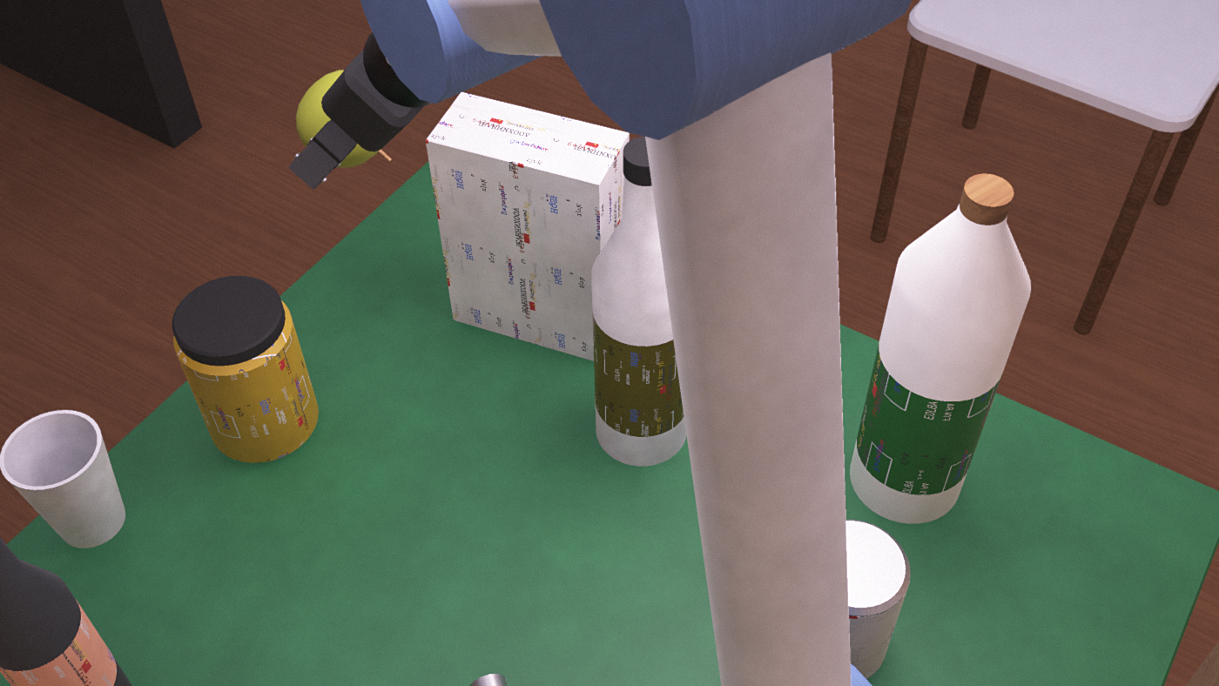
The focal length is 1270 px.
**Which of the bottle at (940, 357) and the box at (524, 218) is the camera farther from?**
the box

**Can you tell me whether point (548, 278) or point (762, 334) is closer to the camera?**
point (762, 334)

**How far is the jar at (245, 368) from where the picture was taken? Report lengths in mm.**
945 millimetres

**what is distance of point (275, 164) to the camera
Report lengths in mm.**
2405 millimetres

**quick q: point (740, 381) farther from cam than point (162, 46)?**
no

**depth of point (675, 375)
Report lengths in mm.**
954 millimetres

